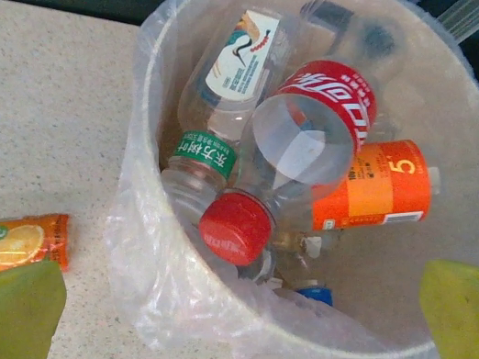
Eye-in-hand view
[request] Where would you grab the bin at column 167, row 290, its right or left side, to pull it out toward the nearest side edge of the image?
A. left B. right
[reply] A. left
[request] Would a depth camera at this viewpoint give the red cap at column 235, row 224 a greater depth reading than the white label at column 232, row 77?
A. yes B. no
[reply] B. no
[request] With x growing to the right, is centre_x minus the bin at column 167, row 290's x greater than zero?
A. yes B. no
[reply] A. yes
